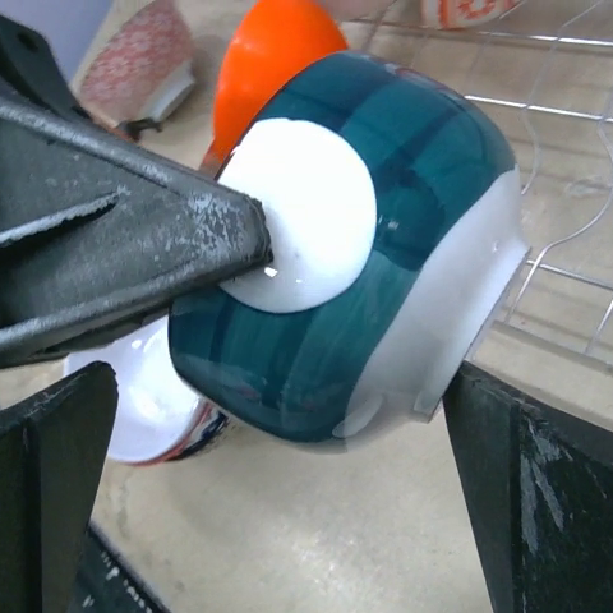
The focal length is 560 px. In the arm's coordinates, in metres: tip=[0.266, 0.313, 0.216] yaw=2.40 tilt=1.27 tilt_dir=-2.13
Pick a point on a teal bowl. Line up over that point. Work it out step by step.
Teal bowl: at (321, 345)
Spot straight below the gripper: (279, 372)
Offset right in the image ≈ 0.026 m
Offset up in the image ≈ -0.003 m
Image right, in the arm's axes = (cos(yaw), sin(yaw)) = (cos(2.40), sin(2.40)) = (-0.737, 0.675)
Image up, in the arm's axes = (-sin(yaw), cos(yaw)) = (-0.675, -0.737)
Move = offset right * image right + offset up * image up = 0.026 * (-0.737, 0.675) + (-0.003) * (-0.675, -0.737) = (-0.017, 0.020) m
New position = tip + move = (0.266, 0.313) + (-0.017, 0.020) = (0.249, 0.333) m
Distance to move = sqrt((-0.017)^2 + 0.020^2) = 0.026 m
Lined up already (within 0.02 m)? 0.026 >= 0.02, so no
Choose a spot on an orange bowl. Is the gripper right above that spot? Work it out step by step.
Orange bowl: at (287, 35)
Spot straight below the gripper: (279, 372)
Offset right in the image ≈ -0.033 m
Offset up in the image ≈ 0.189 m
Image right, in the arm's axes = (cos(yaw), sin(yaw)) = (cos(2.40), sin(2.40)) = (-0.737, 0.675)
Image up, in the arm's axes = (-sin(yaw), cos(yaw)) = (-0.675, -0.737)
Move = offset right * image right + offset up * image up = -0.033 * (-0.737, 0.675) + 0.189 * (-0.675, -0.737) = (-0.103, -0.162) m
New position = tip + move = (0.266, 0.313) + (-0.103, -0.162) = (0.163, 0.151) m
Distance to move = sqrt((-0.103)^2 + (-0.162)^2) = 0.192 m
Lined up (within 0.02 m)? 0.192 >= 0.02, so no
